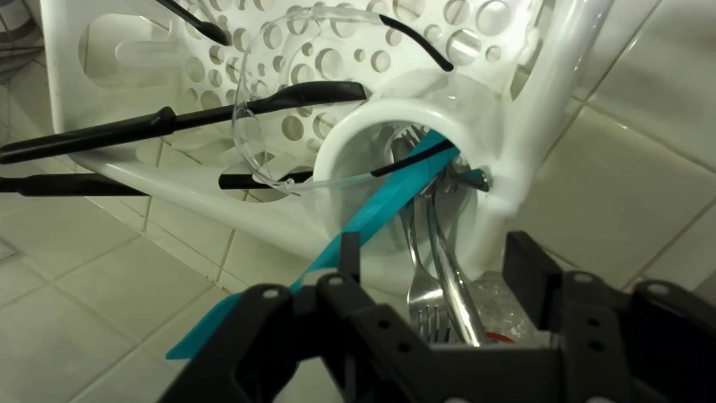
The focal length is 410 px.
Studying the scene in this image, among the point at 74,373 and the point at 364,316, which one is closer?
the point at 364,316

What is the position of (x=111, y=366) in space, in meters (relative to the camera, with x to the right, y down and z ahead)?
(-0.227, 0.147, 0.374)

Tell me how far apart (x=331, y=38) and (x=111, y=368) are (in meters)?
0.35

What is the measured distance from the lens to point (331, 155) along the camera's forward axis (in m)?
0.27

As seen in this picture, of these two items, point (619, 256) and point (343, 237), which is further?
point (619, 256)

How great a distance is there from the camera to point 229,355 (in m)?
0.09

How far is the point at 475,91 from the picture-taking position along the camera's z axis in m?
0.29

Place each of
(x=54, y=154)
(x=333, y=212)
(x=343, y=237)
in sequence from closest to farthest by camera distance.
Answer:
(x=343, y=237) < (x=333, y=212) < (x=54, y=154)

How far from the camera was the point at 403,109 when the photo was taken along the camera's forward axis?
0.771 ft

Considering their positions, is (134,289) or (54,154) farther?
(134,289)

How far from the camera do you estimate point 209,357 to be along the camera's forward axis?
0.298ft

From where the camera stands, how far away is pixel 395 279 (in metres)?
0.28

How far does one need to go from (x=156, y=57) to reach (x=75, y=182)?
0.13 meters

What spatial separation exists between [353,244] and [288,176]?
21.8 centimetres

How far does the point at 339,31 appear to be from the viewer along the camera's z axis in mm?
329

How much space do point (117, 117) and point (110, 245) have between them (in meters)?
0.19

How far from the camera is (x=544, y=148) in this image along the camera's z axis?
22.1 centimetres

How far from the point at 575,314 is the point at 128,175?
320 millimetres

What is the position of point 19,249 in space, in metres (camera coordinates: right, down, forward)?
(-0.351, 0.046, 0.422)

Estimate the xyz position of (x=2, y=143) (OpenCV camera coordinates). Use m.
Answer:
(-0.462, -0.080, 0.530)

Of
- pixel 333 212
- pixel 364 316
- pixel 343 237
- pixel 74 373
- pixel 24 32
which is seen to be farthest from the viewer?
pixel 24 32

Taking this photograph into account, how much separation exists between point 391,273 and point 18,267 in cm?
38.4

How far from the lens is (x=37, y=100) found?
485mm
